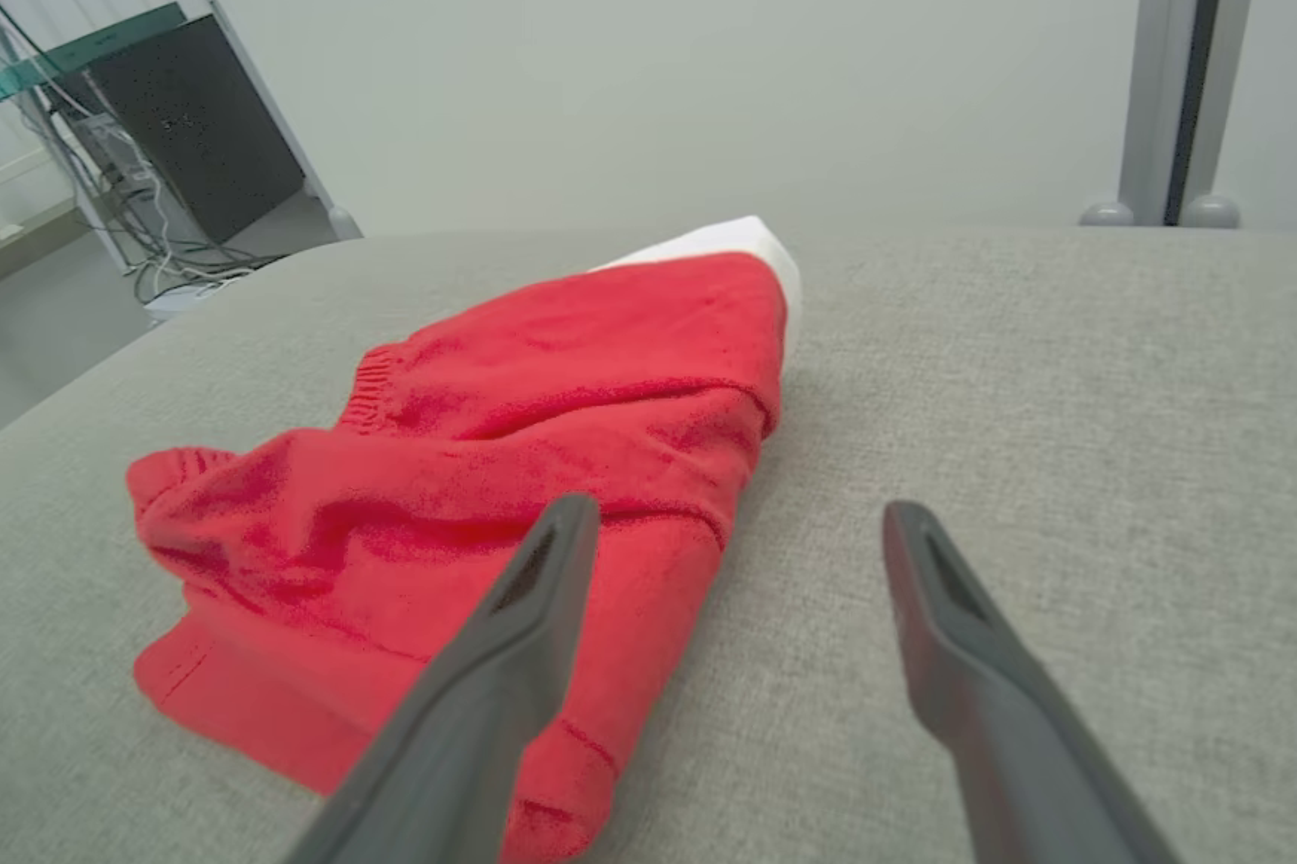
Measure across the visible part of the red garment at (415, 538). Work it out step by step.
True span ≈ 14.1 cm
Opposite edges: (303, 782), (533, 285)
Apparent span = √((533 - 303)² + (782 - 285)²) = 548 px
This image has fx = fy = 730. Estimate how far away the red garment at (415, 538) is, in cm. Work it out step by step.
Distance = focal length · true span / apparent span = 730 · 14.1 / 548 = 18.8 cm
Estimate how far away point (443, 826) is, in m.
0.063
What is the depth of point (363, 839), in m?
0.060
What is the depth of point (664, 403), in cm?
17.8
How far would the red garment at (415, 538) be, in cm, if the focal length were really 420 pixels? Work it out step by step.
Distance = focal length · true span / apparent span = 420 · 14.1 / 548 = 10.8 cm
